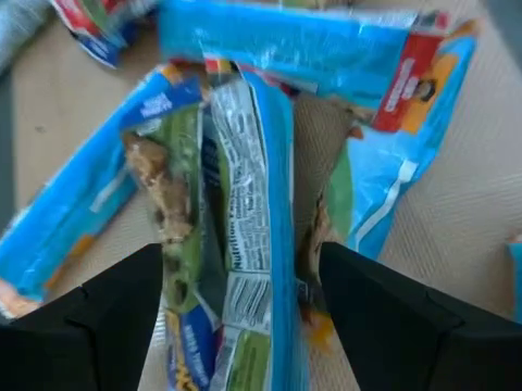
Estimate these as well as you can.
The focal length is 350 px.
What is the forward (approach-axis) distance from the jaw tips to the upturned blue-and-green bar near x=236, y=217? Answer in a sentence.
The approach depth from the fingertips to the upturned blue-and-green bar near x=236, y=217 is about 2.0 cm.
